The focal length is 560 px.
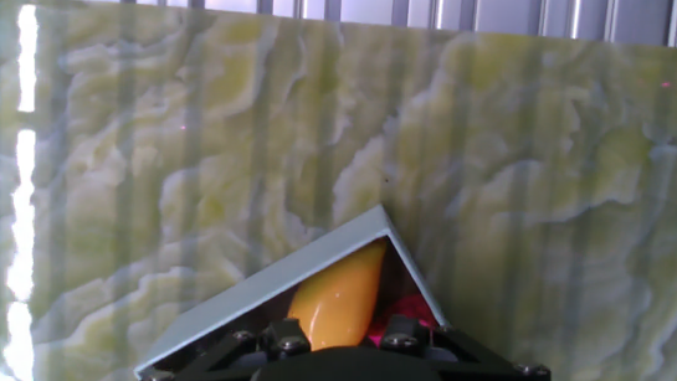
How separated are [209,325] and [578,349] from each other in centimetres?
22.4

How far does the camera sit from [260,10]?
0.324 metres

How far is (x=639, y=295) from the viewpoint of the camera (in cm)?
34.1

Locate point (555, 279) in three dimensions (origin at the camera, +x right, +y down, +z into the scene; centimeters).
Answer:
(13.2, 5.4, 34.1)

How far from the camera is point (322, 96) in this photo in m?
0.328

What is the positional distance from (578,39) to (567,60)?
0.044 ft

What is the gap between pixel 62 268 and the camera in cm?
34.8

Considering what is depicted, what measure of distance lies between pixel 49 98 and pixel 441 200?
0.781 ft

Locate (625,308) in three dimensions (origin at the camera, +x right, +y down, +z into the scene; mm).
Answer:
(176, 72, 343)

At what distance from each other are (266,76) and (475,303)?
0.186 meters

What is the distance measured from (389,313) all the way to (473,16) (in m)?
0.181

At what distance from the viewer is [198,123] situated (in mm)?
332

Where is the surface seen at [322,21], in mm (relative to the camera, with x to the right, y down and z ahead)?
(-9, -97, 321)

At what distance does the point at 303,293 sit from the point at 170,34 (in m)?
0.167

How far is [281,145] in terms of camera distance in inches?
13.11

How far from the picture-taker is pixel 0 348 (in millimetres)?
356

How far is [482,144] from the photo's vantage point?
0.330 m

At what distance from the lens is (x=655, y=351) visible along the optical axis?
0.347 meters
